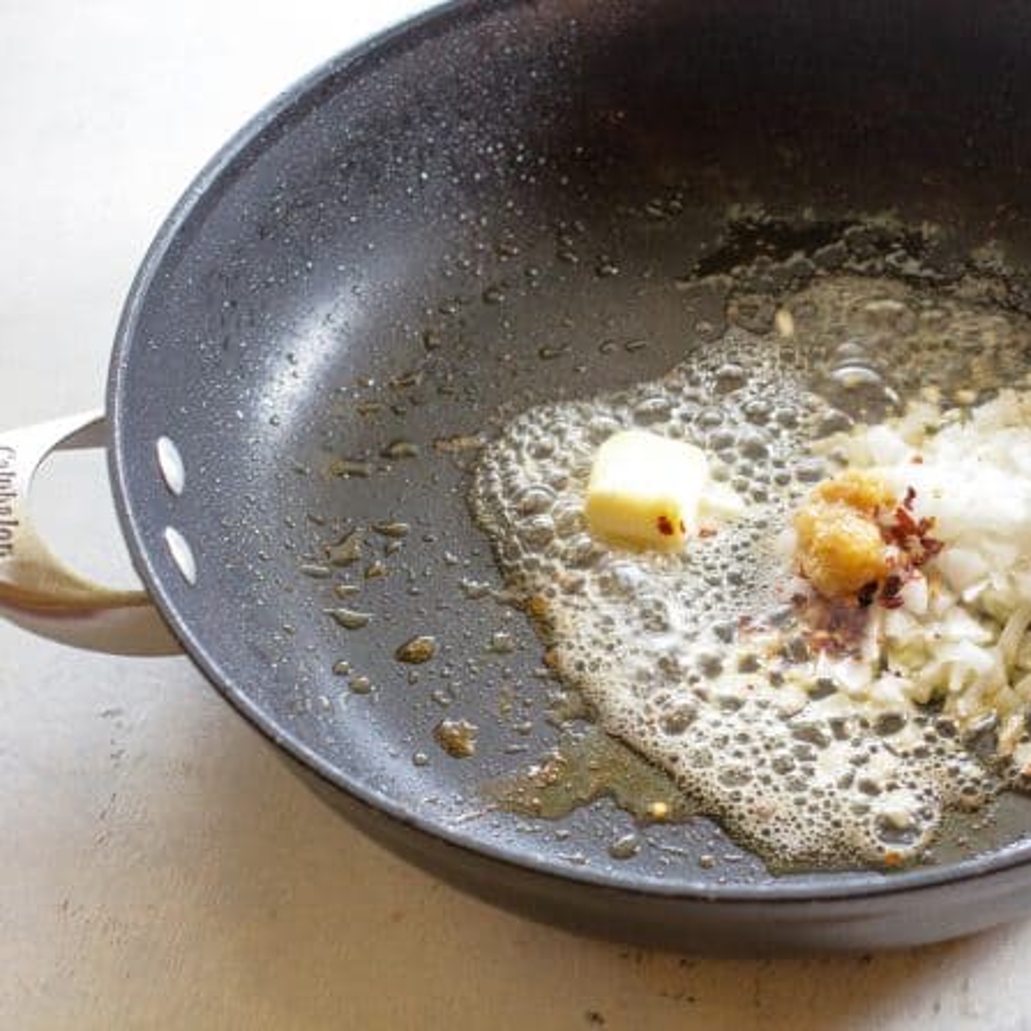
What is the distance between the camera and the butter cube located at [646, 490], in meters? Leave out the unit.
0.664
